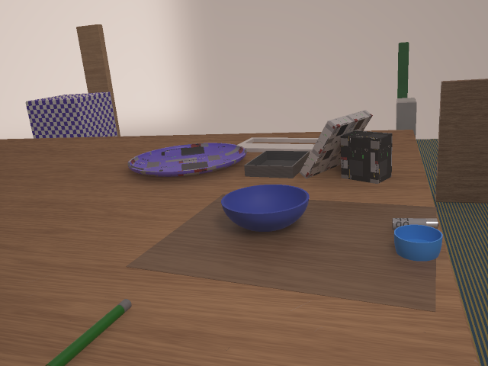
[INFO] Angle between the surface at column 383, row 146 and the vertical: 0°
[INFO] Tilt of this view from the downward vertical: 73°
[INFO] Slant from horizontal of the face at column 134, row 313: 0°
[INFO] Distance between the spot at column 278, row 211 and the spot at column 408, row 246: 147 mm
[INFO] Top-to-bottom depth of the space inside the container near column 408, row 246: 16 mm
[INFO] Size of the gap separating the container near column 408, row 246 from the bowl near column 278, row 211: 111 mm
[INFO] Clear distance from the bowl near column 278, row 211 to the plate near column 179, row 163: 204 mm
